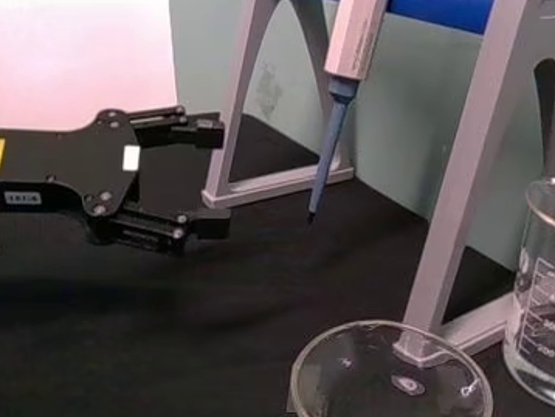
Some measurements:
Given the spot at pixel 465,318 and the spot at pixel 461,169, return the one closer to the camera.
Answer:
The spot at pixel 461,169.
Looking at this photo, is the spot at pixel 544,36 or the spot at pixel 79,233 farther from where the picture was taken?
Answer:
The spot at pixel 79,233.
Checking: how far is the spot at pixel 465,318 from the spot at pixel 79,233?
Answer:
33.1 centimeters.
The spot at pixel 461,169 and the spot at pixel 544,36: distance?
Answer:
8.4 centimeters.
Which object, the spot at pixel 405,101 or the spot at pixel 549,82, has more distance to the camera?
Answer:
The spot at pixel 405,101.
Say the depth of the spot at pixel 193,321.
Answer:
43.0 centimeters.
